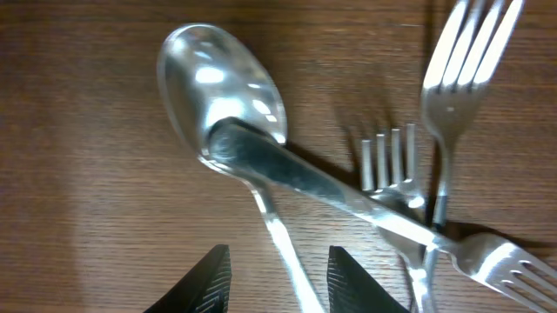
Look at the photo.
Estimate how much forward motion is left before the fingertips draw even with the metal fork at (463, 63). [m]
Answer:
Around 0.047 metres to go.
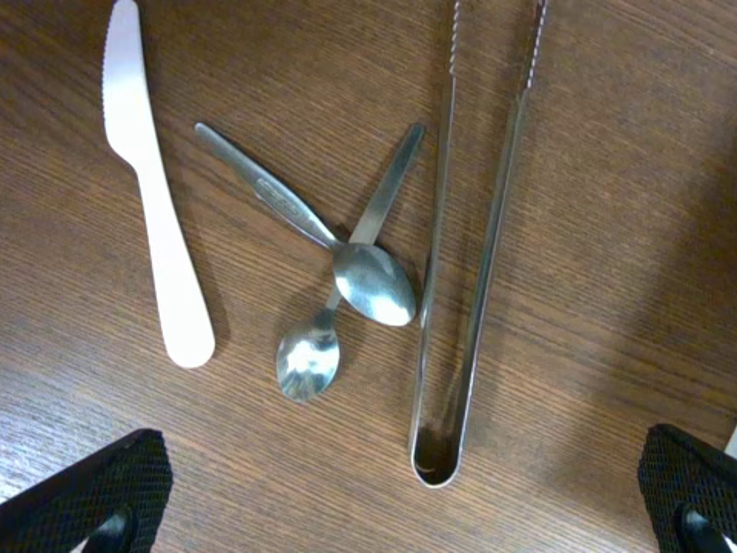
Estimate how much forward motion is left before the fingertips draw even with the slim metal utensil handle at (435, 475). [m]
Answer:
Around 0.096 metres to go.
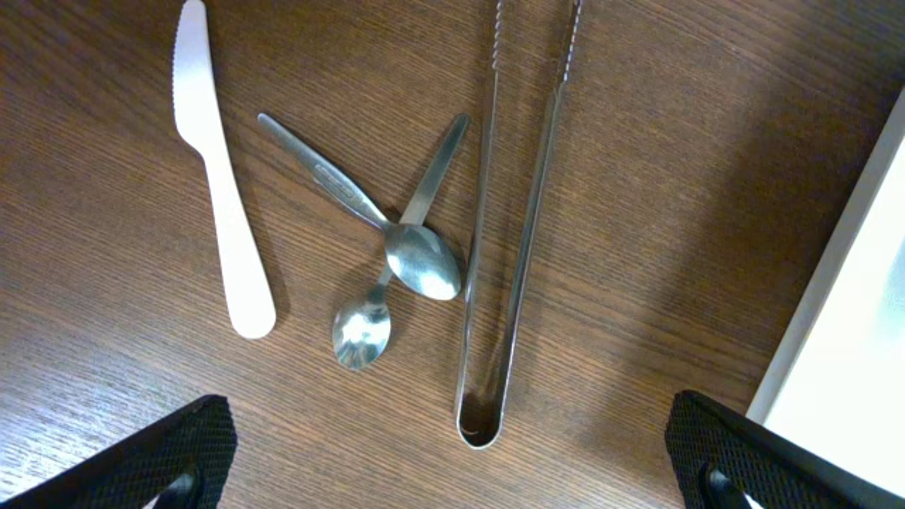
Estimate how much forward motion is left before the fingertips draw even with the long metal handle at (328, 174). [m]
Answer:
Around 0.154 metres to go.
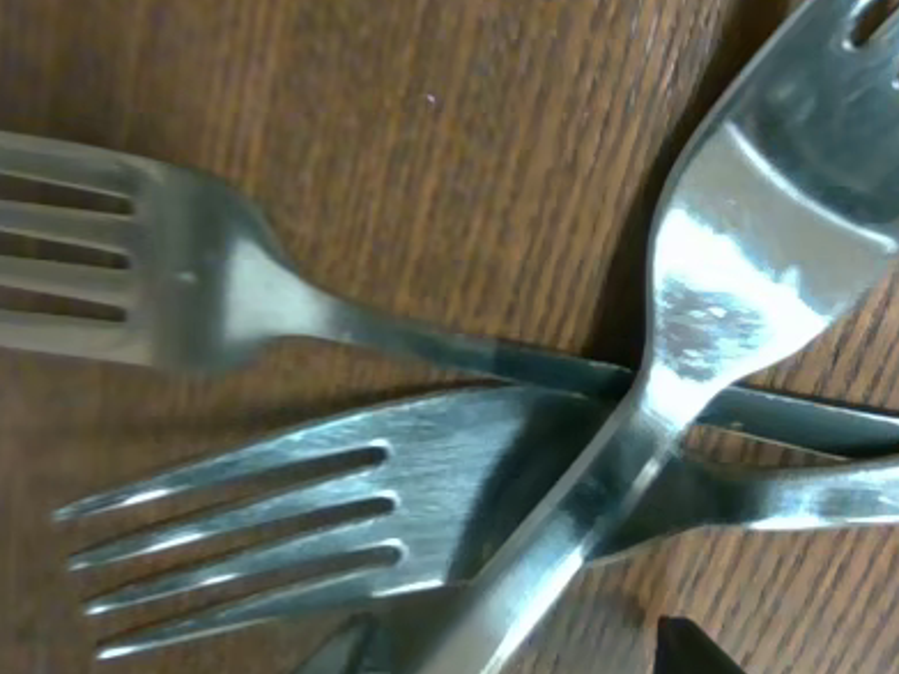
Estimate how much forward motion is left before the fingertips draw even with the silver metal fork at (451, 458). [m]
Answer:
Around 0.009 metres to go.
